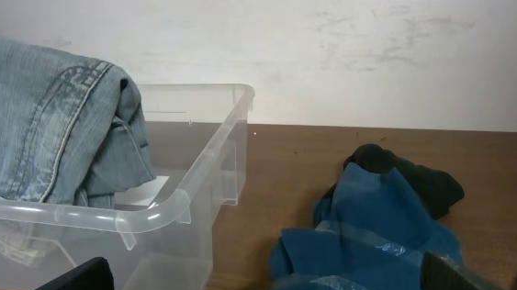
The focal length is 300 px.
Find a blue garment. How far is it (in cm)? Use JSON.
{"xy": [373, 237], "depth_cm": 24.3}
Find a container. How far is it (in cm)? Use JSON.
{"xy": [151, 230], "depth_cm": 17.7}
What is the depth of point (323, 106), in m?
0.59
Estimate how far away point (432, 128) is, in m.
0.57
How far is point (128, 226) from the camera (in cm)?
17.3
